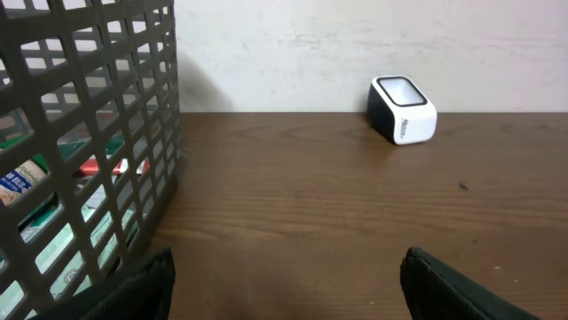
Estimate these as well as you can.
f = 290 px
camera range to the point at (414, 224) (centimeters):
34
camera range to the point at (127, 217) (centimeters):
25
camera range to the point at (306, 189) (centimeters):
40
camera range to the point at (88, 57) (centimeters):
16
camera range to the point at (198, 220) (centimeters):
34
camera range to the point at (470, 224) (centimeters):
34
